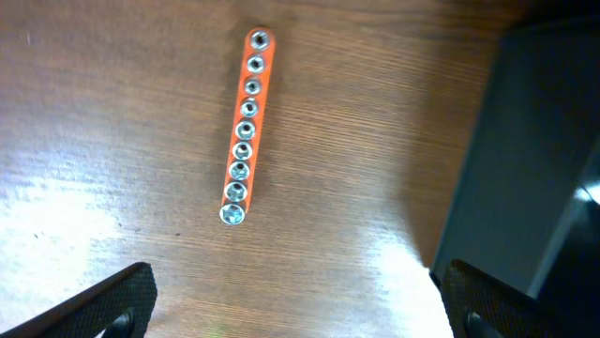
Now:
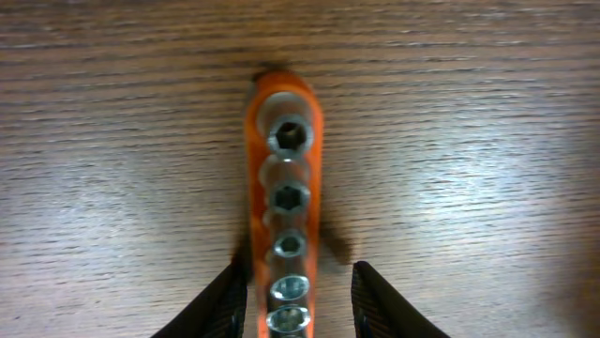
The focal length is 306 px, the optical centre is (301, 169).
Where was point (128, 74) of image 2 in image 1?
[216, 18]
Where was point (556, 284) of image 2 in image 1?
[393, 186]
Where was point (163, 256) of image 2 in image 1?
[199, 106]
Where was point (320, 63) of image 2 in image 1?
[286, 32]
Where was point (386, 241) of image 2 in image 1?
[304, 127]
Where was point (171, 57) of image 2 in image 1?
[233, 16]
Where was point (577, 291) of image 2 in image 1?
[405, 195]
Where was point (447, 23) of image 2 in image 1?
[335, 28]
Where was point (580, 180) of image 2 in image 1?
[396, 117]
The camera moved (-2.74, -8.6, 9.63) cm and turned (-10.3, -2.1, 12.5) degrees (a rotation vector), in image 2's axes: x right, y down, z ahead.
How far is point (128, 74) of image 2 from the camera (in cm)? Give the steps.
Match in image 1: (216, 18)
Lens distortion: small
With the camera's turn undone = (216, 18) rotated by (10.3, 2.1, -12.5) degrees = (180, -31)
Parallax in y = -31 − 74 = -105 px
Pixels from centre = -31 − 169 = -200 px
Depth = (focal length × move down − pixels from centre × move ahead) / parallax = (306 × (-8.6) − (-200) × 9.63) / (-105) = (-2631.6 − (-1926)) / (-105) = -705.6 / (-105) = 6.7 cm
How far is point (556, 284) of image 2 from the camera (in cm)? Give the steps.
Match in image 1: (393, 186)
Lens distortion: small
With the camera's turn undone = (393, 186) rotated by (10.3, 2.1, -12.5) degrees = (402, 109)
Parallax in y = 109 − 284 = -175 px
Pixels from centre = 109 − 169 = -60 px
Depth = (focal length × move down − pixels from centre × move ahead) / parallax = (306 × (-8.6) − (-60) × 9.63) / (-175) = (-2631.6 − (-577.8)) / (-175) = -2053.8 / (-175) = 11.7 cm
